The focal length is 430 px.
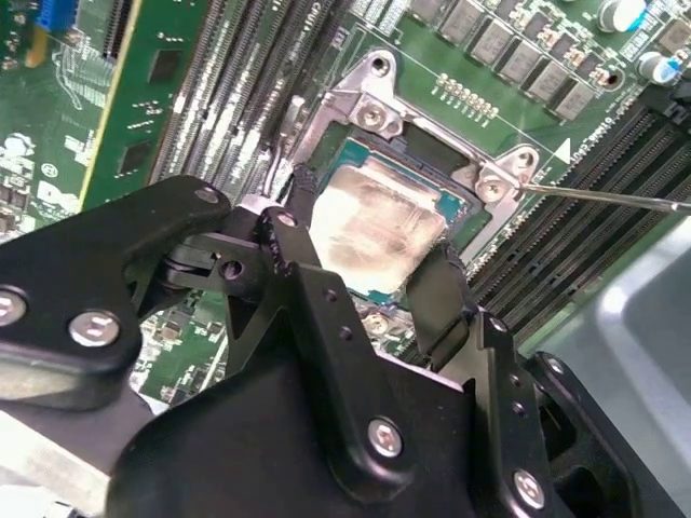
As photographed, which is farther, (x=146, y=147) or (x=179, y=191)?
(x=146, y=147)

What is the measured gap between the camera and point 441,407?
8.4 centimetres

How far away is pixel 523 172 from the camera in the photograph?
0.463 feet

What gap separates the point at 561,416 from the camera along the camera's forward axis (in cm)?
10.2

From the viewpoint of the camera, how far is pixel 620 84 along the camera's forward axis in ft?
0.413

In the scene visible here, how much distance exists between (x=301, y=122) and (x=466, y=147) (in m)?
0.053

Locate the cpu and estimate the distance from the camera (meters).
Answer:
(377, 220), 0.146 meters

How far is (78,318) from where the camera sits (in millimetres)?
60

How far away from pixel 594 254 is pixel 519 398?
92mm

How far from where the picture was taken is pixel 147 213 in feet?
0.290

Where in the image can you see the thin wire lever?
(605, 195)

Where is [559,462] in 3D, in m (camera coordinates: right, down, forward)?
(0.049, 0.047, 0.096)

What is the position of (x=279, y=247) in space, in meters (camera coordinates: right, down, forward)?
(-0.015, -0.002, 0.099)

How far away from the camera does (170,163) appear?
144 mm

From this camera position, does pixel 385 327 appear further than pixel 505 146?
Yes

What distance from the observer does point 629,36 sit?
0.391 feet

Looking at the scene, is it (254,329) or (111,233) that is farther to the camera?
(254,329)

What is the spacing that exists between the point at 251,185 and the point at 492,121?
0.082m

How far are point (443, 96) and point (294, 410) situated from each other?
0.340ft
